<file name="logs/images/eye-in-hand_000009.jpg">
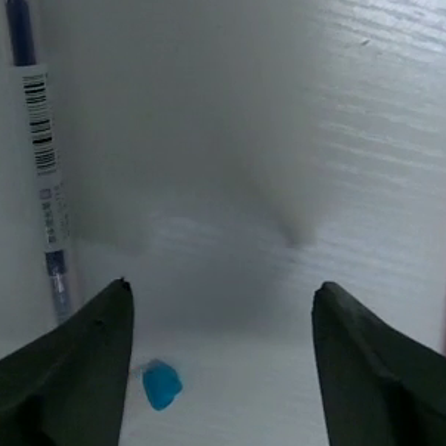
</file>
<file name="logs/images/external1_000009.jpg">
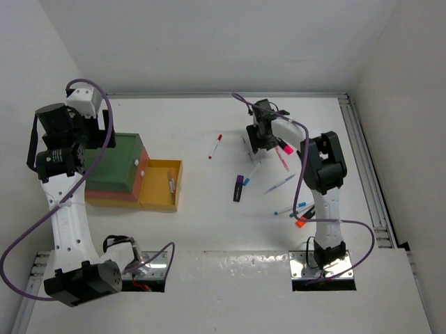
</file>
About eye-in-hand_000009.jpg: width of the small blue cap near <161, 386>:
1.2 centimeters
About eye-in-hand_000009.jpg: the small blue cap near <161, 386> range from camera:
17.6 centimeters
